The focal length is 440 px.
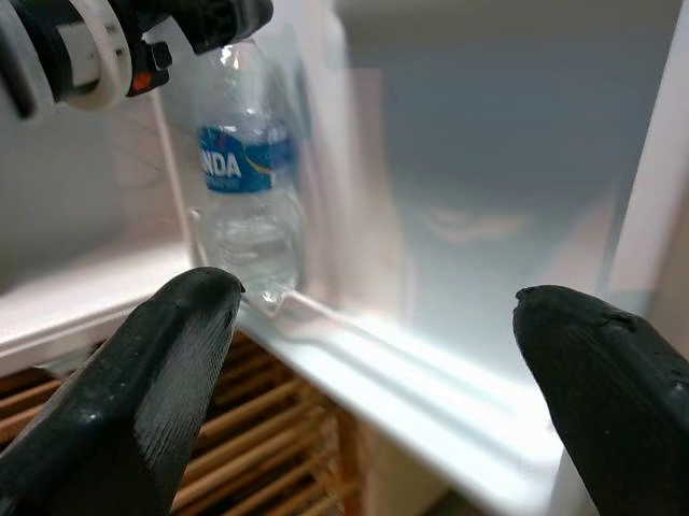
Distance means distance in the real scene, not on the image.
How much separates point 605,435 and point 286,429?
0.603 m

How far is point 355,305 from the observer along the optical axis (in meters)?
0.353

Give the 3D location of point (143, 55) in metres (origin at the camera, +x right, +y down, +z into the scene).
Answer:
(-0.098, -0.098, 0.214)

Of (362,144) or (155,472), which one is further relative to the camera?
(362,144)

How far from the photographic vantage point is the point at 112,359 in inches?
2.44

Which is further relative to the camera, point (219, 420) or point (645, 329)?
point (219, 420)

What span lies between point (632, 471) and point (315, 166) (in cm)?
29.8

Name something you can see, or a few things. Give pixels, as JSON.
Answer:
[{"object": "water bottle", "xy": [245, 183]}]

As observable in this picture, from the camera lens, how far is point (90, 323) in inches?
17.29

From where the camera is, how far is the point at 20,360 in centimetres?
41.2

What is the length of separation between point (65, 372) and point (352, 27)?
419mm

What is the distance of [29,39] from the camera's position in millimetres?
173

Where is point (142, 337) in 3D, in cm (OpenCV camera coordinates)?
(-3.0, 1.3, 6.6)

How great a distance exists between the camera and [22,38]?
17.1cm

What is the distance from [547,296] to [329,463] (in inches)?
27.78

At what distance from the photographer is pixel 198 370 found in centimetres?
7.7

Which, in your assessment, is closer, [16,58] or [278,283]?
[16,58]

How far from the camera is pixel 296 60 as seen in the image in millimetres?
312
